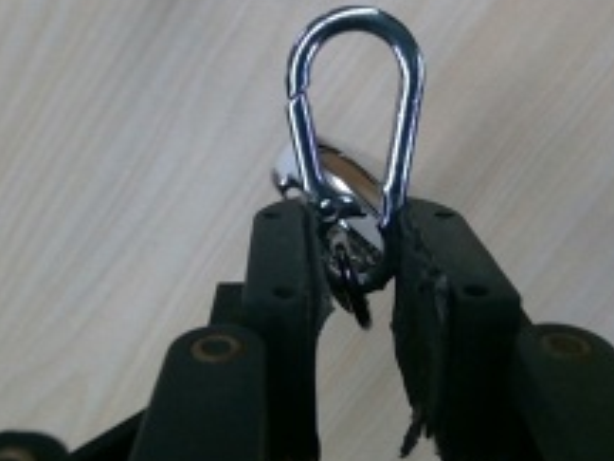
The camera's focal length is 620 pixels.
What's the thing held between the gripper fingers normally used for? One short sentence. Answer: It's a carabiner clip, used to quickly attach things together, such as keys to a bag or belt loop.
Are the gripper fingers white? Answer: No, they're black.
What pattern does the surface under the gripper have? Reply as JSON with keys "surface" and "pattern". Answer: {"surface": "light tabletop or floor", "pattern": "streaky wood grain"}
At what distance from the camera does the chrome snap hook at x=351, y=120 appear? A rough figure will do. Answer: Close to 0.26 metres.
